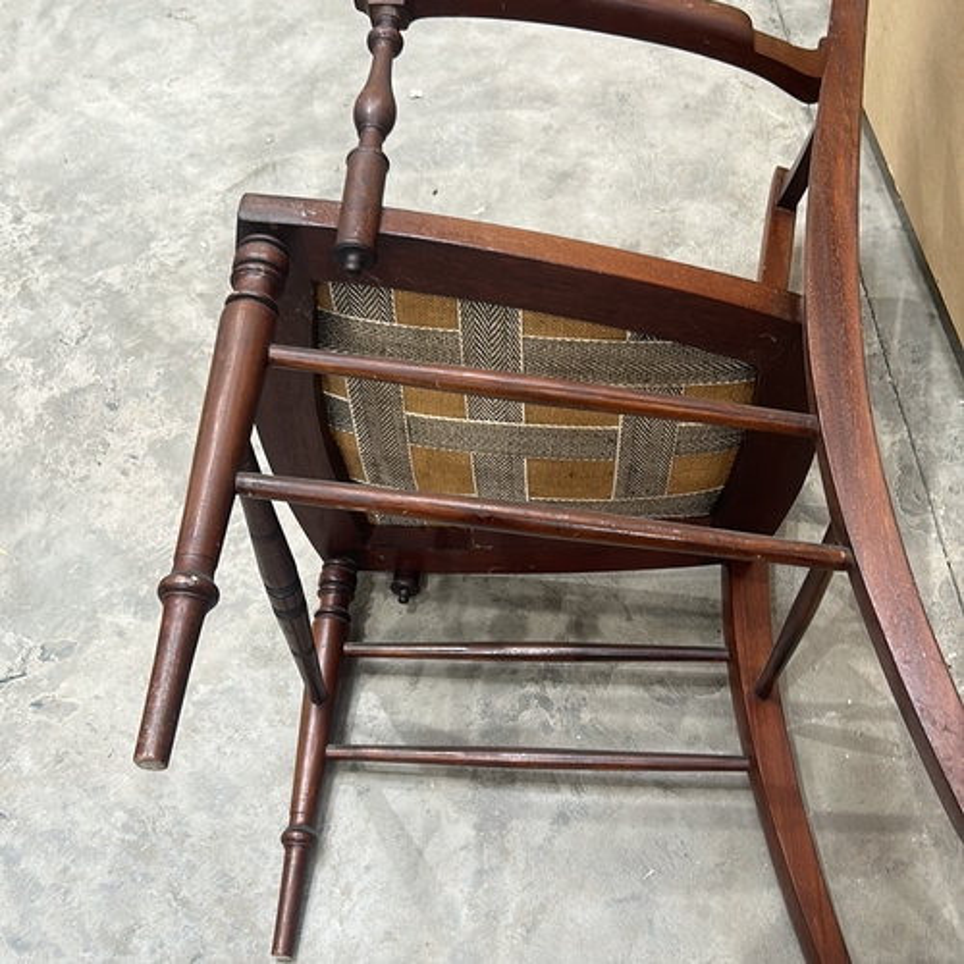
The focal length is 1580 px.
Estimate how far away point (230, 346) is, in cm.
107.9
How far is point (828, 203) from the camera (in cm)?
113.9
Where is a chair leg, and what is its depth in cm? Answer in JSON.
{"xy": [213, 482], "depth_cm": 104.3}
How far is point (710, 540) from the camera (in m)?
1.034
